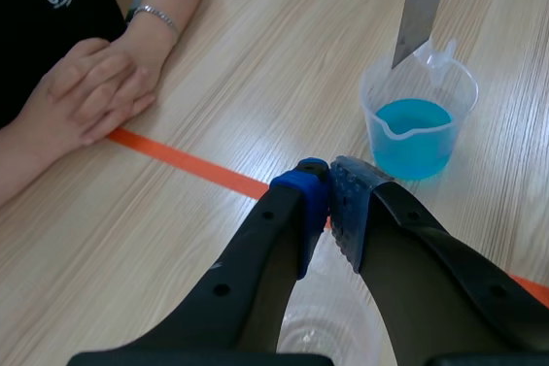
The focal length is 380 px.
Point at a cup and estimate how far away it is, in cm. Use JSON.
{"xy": [418, 102], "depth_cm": 37.2}
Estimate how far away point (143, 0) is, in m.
0.531
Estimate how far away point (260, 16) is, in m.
0.557
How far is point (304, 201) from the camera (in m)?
0.104
